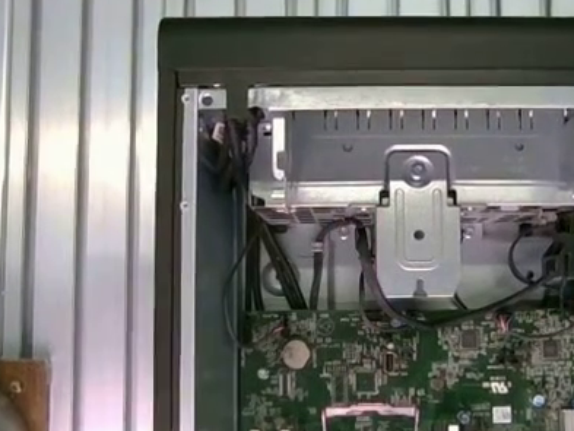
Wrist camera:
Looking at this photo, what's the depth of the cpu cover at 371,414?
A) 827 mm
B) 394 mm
B
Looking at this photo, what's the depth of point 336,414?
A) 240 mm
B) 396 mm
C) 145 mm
B
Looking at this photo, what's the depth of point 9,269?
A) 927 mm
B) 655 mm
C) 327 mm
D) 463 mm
D
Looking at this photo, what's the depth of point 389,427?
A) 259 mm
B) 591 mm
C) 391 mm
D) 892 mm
C
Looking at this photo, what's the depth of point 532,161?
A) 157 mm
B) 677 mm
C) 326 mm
C
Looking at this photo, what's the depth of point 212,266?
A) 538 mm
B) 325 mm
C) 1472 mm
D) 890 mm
B
